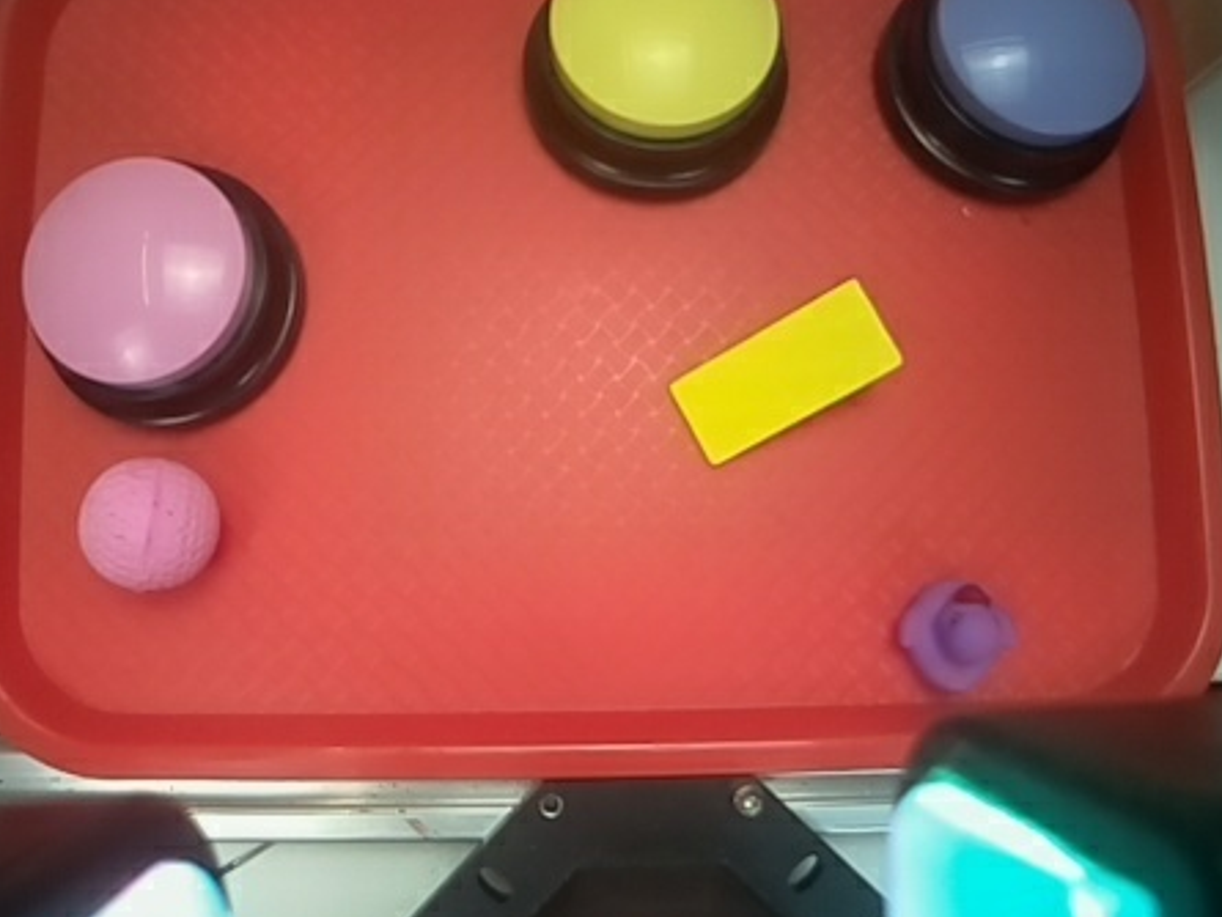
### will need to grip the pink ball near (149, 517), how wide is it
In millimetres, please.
roughly 40 mm

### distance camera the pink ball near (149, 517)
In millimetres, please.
roughly 268 mm

